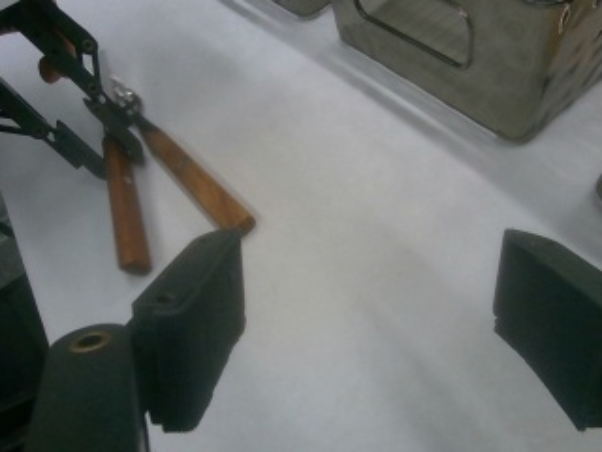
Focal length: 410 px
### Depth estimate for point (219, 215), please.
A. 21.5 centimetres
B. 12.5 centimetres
A

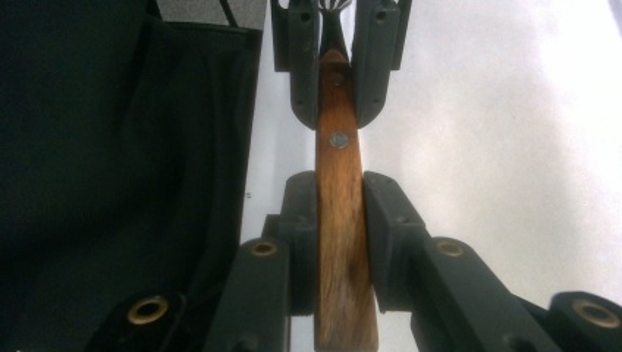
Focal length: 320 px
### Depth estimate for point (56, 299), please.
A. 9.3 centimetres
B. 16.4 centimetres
B

